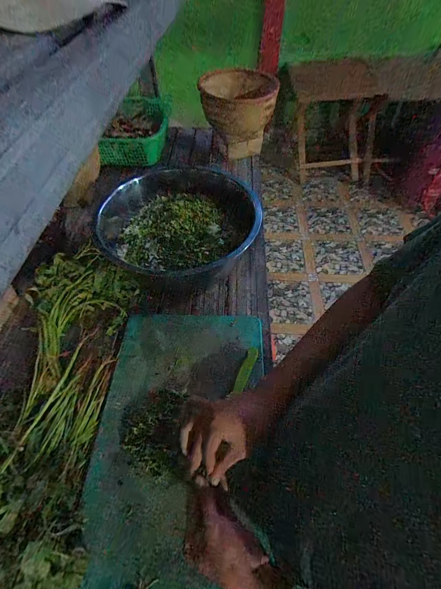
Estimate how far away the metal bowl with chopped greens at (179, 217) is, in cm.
70.5
